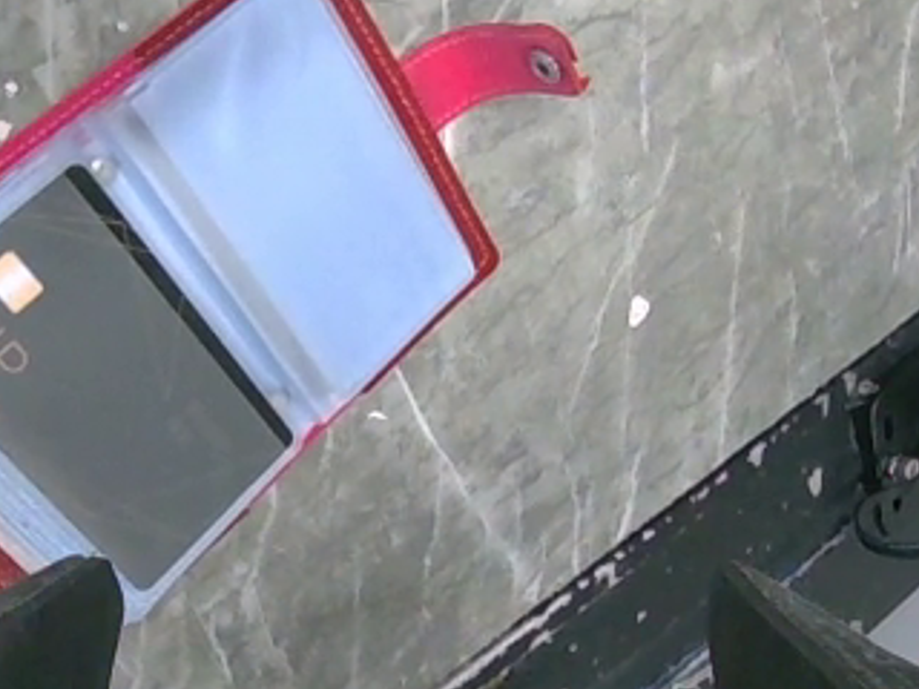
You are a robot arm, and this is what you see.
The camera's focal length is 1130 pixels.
How far forward is the dark VIP card, measured from the fingertips along where the gripper points? Round it. Along the gripper's pointing direction, the dark VIP card lies ahead of the fingertips by 9 cm.
Is the dark VIP card sitting left or right of the fingertips? Aligning the TCP with the dark VIP card requires a shift to the left.
